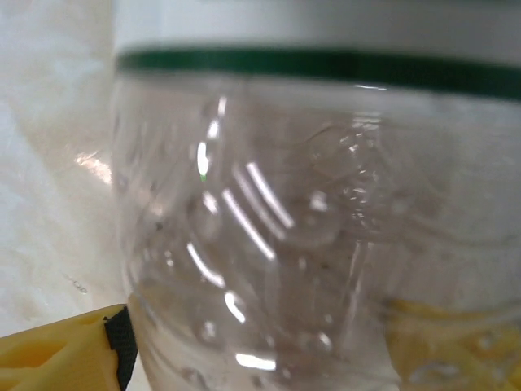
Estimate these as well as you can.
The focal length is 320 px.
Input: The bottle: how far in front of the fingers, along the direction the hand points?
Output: In the pointing direction, the distance still to close between the jaws and the bottle is 0.011m.
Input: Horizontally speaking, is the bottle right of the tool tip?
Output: yes
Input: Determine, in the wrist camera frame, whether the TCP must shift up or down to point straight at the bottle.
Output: In this camera frame, the fingers aim at the bottle once they move up.
